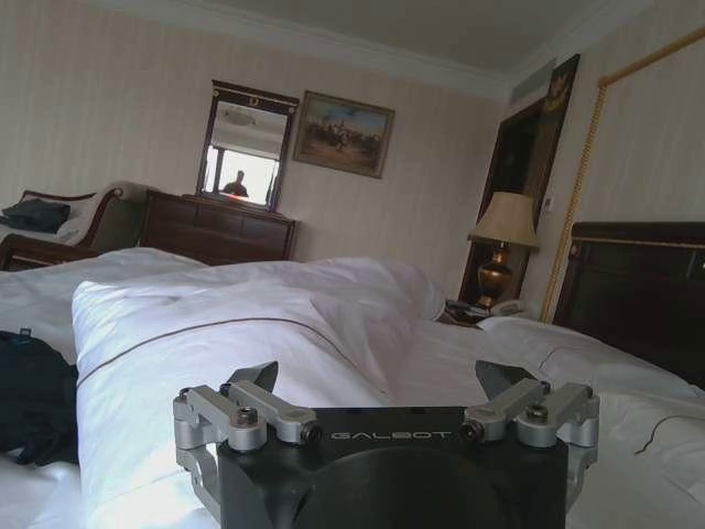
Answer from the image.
Q: Is it point (418, 44) or point (592, 337) that's closer to the camera? Use a full sentence.
A: Looking at point (418, 44) and point (592, 337), what sits nearer the lens is point (592, 337).
Q: Is it point (326, 271) or point (527, 117) that's closer to the camera? Use a full sentence.
A: Looking at point (326, 271) and point (527, 117), what sits nearer the lens is point (326, 271).
Q: Is it point (554, 355) or point (370, 235) that's closer to the camera? Use a full sentence.
A: Looking at point (554, 355) and point (370, 235), what sits nearer the lens is point (554, 355).
Q: is point (208, 87) further away than 2 meters from cam
Reply YES or NO.
A: YES
